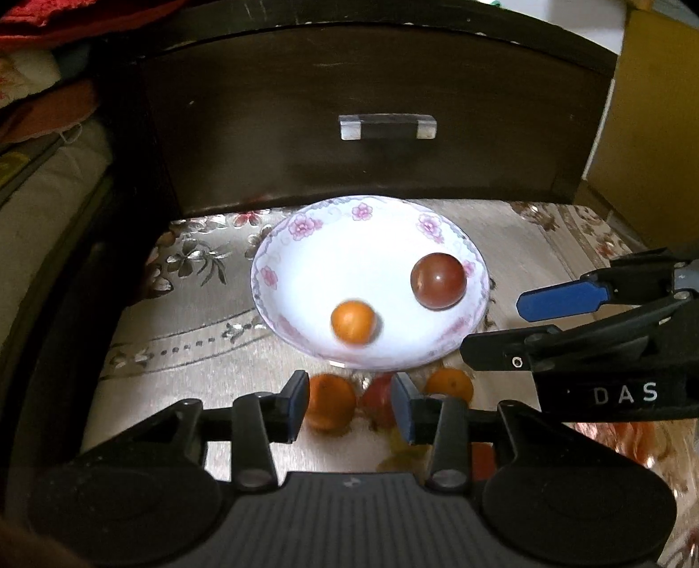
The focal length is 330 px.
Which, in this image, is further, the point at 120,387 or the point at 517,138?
the point at 517,138

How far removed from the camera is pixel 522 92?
0.27m

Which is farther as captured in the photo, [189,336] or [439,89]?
[439,89]

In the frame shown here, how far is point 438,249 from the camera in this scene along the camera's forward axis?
290 mm

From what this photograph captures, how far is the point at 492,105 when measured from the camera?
280mm

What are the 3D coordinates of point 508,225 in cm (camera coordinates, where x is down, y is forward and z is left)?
(-6.6, 33.4, -17.5)

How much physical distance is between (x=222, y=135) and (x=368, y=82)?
0.15 m

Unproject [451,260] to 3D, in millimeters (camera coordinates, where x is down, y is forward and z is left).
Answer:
(-17, 232, -74)

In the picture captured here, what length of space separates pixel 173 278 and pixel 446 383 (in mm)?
257

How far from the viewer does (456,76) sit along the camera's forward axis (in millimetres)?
259

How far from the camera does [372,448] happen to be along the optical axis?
187mm

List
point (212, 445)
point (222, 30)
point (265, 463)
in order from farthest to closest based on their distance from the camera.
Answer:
point (222, 30) → point (212, 445) → point (265, 463)

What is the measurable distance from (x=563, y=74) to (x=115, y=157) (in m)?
0.49

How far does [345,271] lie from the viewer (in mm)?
282

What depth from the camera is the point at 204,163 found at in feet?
0.99

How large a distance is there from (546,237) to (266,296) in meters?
0.30

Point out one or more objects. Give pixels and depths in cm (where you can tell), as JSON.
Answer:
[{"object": "dark red round fruit", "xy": [438, 281], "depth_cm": 23.0}, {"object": "metal handle", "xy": [387, 126], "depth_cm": 27.9}, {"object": "small orange fruit", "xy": [353, 322], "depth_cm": 22.3}, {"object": "yellow box", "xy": [651, 126]}]

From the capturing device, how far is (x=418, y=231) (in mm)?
302
